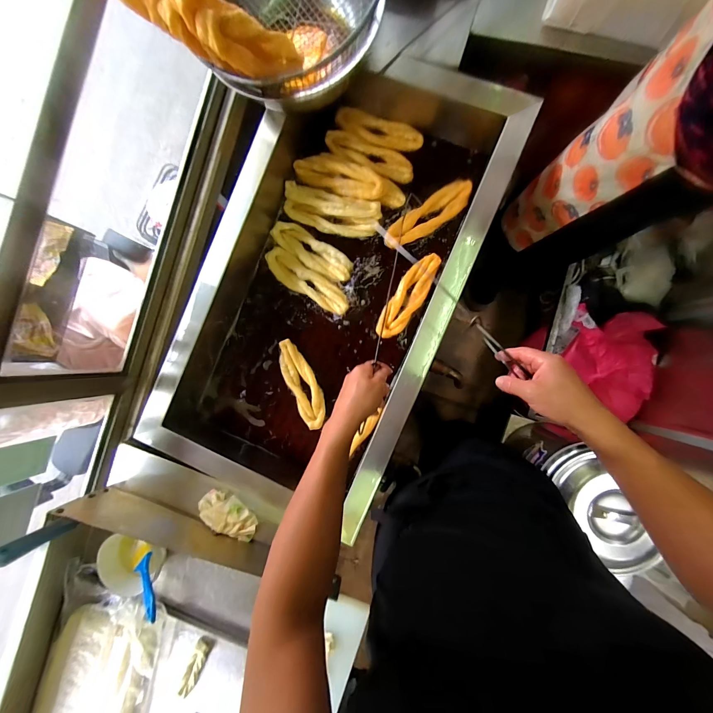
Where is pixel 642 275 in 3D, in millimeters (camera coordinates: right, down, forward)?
(987, -281, 1048)

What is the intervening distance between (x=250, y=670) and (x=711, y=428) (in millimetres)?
1221

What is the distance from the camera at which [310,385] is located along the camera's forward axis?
0.780 meters

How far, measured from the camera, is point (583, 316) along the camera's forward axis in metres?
1.095

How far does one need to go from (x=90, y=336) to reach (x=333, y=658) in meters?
1.356

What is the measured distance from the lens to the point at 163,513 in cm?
74.9

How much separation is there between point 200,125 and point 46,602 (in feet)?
3.973

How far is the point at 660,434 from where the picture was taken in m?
0.930

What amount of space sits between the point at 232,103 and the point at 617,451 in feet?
3.545

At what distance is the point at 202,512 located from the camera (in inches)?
28.68

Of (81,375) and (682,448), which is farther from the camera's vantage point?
(682,448)

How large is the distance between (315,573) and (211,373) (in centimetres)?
65.7

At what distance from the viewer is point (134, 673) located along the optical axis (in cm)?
69.0

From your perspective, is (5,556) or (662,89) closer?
(662,89)

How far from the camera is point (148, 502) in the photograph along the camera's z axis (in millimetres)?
761

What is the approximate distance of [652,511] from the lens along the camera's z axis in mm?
328

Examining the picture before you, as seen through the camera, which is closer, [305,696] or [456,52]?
[305,696]

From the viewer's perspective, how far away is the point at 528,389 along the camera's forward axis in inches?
15.60

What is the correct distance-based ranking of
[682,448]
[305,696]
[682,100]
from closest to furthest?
[305,696]
[682,100]
[682,448]

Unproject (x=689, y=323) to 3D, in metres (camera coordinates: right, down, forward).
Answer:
(1.066, -0.105, 0.973)

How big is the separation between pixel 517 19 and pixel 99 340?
164.7cm

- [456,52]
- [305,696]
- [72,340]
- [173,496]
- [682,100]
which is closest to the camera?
[305,696]

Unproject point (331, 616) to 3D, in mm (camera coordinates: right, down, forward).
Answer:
(-53, 550, 643)
